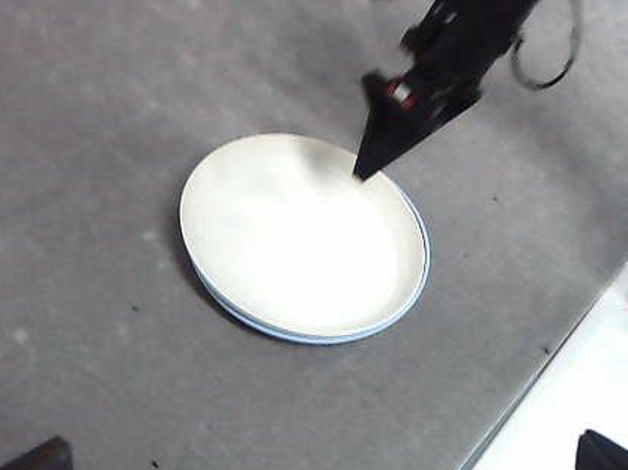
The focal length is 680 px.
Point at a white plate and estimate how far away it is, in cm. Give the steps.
Pixel: (313, 254)
Edge pixels: (184, 192), (421, 287)
Apparent size = sqrt((421 - 184)^2 + (287 - 192)^2) = 255 px
Actual size ≈ 20.7 cm
Depth = focal length * actual size / apparent size = 680 * 20.7 / 255 = 55.2 cm
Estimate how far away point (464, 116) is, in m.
0.705
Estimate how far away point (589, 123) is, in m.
0.736
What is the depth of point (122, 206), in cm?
56.2
